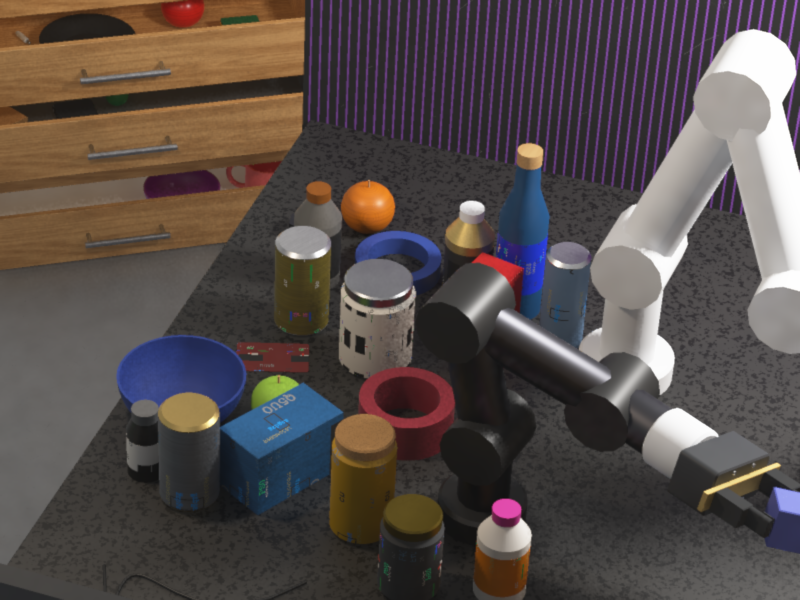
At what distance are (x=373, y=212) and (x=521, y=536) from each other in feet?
2.168

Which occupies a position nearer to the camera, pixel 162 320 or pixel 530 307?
pixel 530 307

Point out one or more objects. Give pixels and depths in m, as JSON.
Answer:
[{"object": "bottle", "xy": [502, 554], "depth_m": 2.520}, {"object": "can", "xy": [302, 280], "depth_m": 2.866}]

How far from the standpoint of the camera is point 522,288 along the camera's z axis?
9.623 ft

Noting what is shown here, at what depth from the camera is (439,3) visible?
123.28 inches

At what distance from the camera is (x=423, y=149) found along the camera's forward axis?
3258mm

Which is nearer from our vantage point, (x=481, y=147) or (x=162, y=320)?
(x=481, y=147)

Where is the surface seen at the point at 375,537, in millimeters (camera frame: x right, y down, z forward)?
(-27, 257, 2625)

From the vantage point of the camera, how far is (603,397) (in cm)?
253.0

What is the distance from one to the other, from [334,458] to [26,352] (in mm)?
1532

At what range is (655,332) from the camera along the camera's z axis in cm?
283.0

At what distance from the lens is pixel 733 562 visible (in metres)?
2.637

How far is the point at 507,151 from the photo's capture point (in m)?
3.229

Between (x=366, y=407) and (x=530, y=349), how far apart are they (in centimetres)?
29.2

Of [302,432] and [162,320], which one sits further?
[162,320]

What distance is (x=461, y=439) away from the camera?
256.8cm

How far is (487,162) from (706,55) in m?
0.352

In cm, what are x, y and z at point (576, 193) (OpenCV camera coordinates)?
(23.2, -14.0, 319.1)
